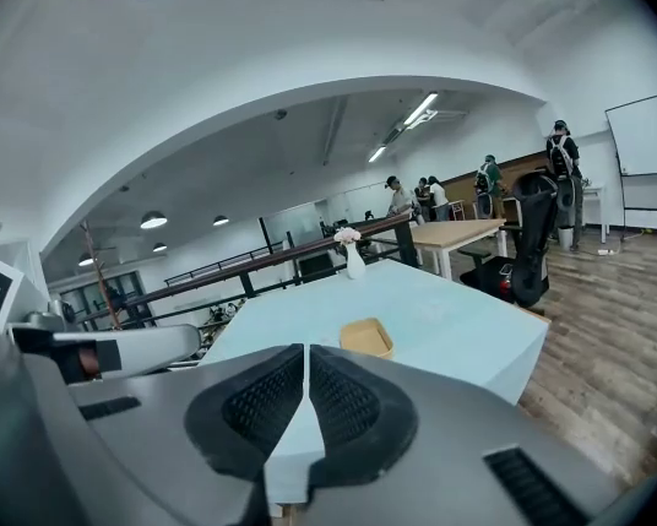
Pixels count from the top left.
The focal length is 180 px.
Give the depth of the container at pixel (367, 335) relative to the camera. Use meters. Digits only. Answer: 0.518
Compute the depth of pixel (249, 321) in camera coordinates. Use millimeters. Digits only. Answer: 826
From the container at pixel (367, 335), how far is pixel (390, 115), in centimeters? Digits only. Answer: 537.6
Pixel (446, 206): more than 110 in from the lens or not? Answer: Yes
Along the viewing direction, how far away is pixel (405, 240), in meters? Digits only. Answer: 1.363
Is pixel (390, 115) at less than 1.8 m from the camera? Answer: No
